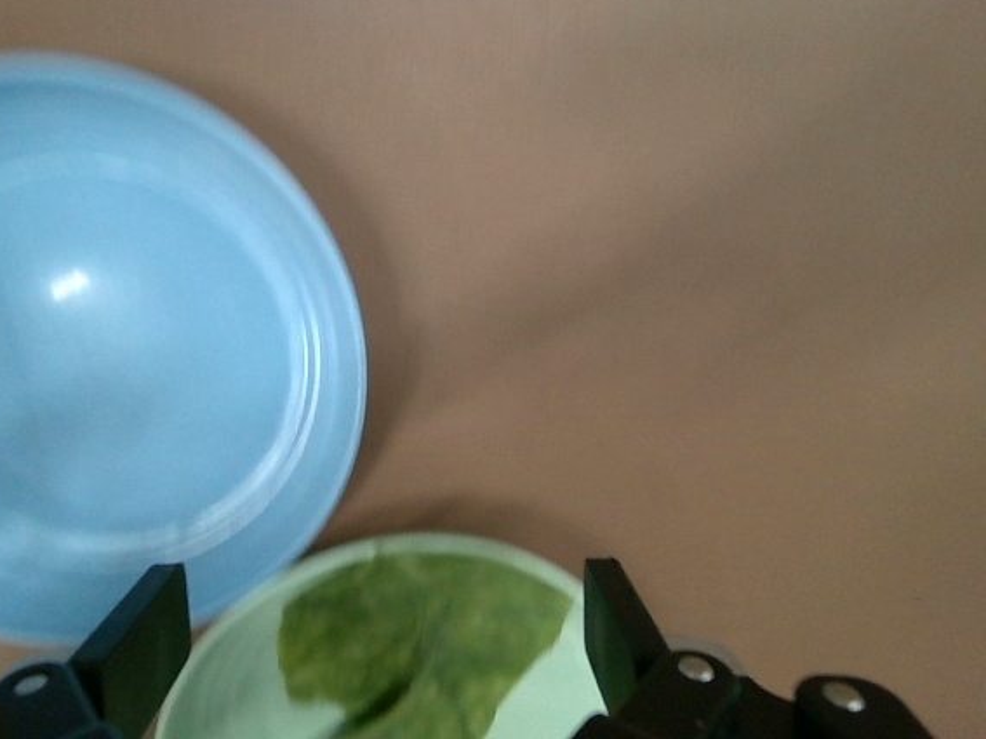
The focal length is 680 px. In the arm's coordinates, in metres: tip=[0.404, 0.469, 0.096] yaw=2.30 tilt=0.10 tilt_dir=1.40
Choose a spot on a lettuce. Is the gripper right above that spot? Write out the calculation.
Lettuce: pixel (432, 637)
Going straight down, the gripper lands at: (386, 425)
Error right in the picture ≈ 0.016 m
Error up in the picture ≈ -0.083 m
Picture right, in the arm's axes = (cos(yaw), sin(yaw)) = (cos(2.30), sin(2.30)) = (-0.666, 0.746)
Picture up, in the arm's axes = (-sin(yaw), cos(yaw)) = (-0.746, -0.666)
Move = error right × picture right + error up × picture up = 0.016 × (-0.666, 0.746) + (-0.083) × (-0.746, -0.666) = (0.051, 0.067) m
Target = tip + move = (0.404, 0.469) + (0.051, 0.067) = (0.455, 0.536) m
Length of the move = √(0.051² + 0.067²) = 0.084 m
Lined up (within 0.02 m)? 0.084 ≥ 0.02, so no
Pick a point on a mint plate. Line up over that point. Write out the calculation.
Mint plate: pixel (230, 696)
Going straight down, the gripper lands at: (386, 425)
Error right in the picture ≈ -0.065 m
Error up in the picture ≈ -0.106 m
Picture right, in the arm's axes = (cos(yaw), sin(yaw)) = (cos(2.30), sin(2.30)) = (-0.666, 0.746)
Picture up, in the arm's axes = (-sin(yaw), cos(yaw)) = (-0.746, -0.666)
Move = error right × picture right + error up × picture up = -0.065 × (-0.666, 0.746) + (-0.106) × (-0.746, -0.666) = (0.122, 0.022) m
Target = tip + move = (0.404, 0.469) + (0.122, 0.022) = (0.526, 0.491) m
Length of the move = √(0.122² + 0.022²) = 0.124 m
Lined up before the move (within 0.02 m)? 0.124 ≥ 0.02, so no
